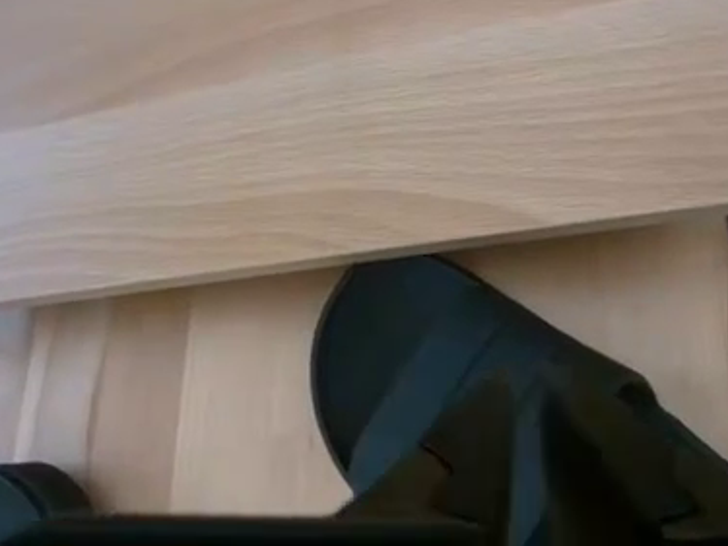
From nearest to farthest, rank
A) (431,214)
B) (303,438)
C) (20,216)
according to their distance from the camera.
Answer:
(431,214) → (303,438) → (20,216)

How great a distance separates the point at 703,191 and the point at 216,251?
19.7 centimetres

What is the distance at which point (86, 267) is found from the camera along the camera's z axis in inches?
11.97

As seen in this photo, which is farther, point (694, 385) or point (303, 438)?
point (303, 438)

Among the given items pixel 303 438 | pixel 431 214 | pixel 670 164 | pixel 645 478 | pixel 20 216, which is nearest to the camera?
pixel 645 478

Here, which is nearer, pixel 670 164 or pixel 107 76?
pixel 670 164

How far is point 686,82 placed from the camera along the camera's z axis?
222 mm

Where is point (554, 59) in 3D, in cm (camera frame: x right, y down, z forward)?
(7.7, -8.6, 24.5)

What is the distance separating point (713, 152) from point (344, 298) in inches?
5.91

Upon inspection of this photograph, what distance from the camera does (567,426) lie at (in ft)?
0.256

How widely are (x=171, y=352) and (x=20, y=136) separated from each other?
13.5 centimetres

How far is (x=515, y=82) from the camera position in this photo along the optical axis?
0.817ft

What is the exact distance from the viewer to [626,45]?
0.771 feet

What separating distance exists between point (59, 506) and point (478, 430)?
27.4cm

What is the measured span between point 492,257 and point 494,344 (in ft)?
0.231

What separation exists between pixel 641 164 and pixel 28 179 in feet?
0.942

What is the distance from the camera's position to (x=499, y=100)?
24.9 cm

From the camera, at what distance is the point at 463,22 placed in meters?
0.266

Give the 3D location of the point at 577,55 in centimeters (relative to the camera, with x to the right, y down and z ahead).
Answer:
(8.5, -8.7, 24.2)

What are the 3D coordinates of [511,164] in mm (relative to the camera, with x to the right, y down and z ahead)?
(58, -42, 241)

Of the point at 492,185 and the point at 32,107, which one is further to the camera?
the point at 32,107

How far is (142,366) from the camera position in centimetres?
32.4

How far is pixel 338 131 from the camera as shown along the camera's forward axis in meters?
0.274
